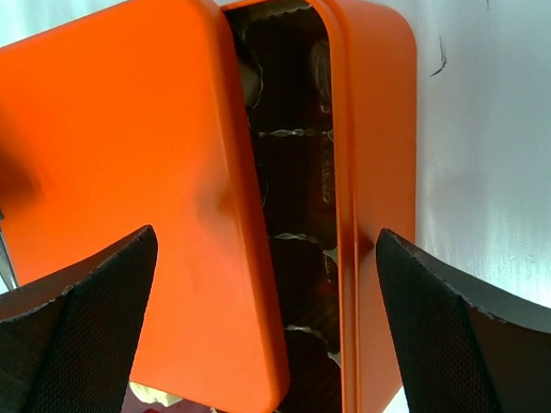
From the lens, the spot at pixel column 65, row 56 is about 17.3 cm away.
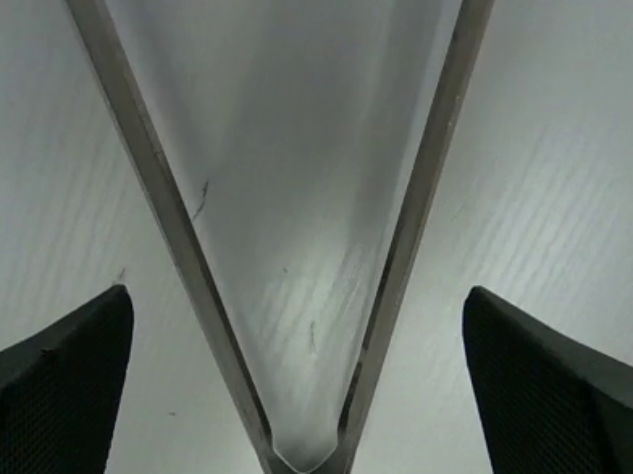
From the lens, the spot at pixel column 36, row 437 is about 9.6 cm away.
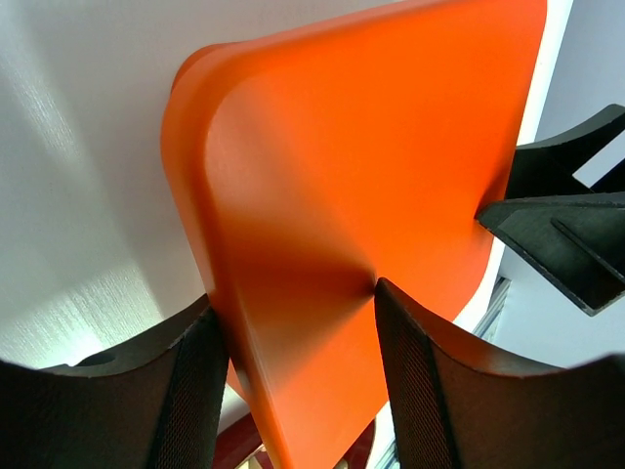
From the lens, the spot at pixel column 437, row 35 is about 11.7 cm away.
